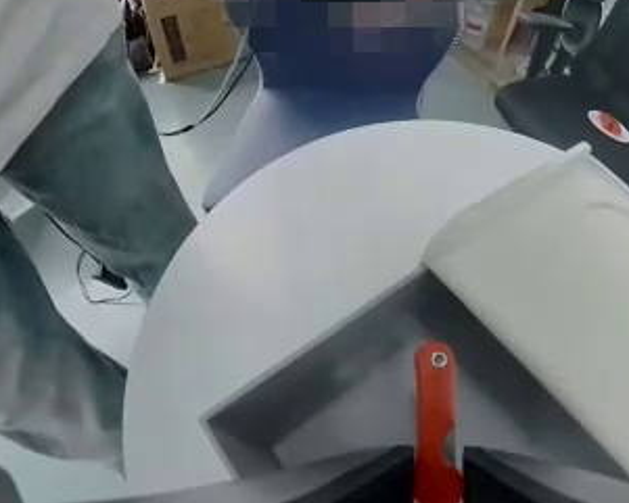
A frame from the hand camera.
Query: How far into the scene is the red utility knife at pixel <435, 428>, counting from the camera (meters)? Return JSON.
Result: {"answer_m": 0.089}
Query: What's the distance from my viewpoint to the round white worktop at pixel <270, 218> (meters)? Return JSON.
Result: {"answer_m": 0.237}
Query: Out of the surface at <314, 113> and the surface at <435, 437>, which one is the farther away? Return JSON.
Result: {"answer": "surface at <314, 113>"}
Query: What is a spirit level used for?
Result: It is used to check whether a surface is perfectly horizontal or vertical.
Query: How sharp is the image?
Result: Rather soft and slightly blurry.
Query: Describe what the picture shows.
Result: A gripper holds a slim red tool over an open box on a round white table, with someone's legs to the left and chairs behind.
Query: checking depth order, the surface at <431, 186> or the surface at <310, 103> nearer the camera? Return JSON.
Result: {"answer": "surface at <431, 186>"}
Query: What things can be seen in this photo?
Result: There is a round white table, an open grey box with a pale lid, a red-handled tool, chairs, a cardboard box and a person's legs.
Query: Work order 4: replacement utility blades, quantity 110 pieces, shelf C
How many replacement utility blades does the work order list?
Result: The work order lists 110 pieces.
